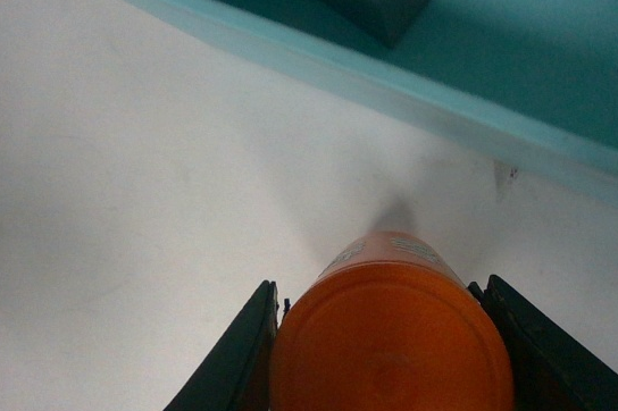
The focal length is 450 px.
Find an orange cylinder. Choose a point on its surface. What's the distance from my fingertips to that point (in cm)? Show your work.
Where the fingertips would meet: pixel (359, 288), depth ≈ 10.0 cm
Orange cylinder: pixel (389, 363), depth ≈ 7.9 cm
Ahead = object depth - fingertip depth = 7.9 - 10.0 = -2.1 cm
Right of the fingertips ≈ 0.4 cm
Down from the fingertips ≈ 0.8 cm
Total distance = √(ahead² + right² + down²) = √((-2.1)² + 0.4² + 0.8²) = 2.3 cm
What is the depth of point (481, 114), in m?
0.083
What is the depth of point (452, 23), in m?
0.180
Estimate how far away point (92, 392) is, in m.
0.211
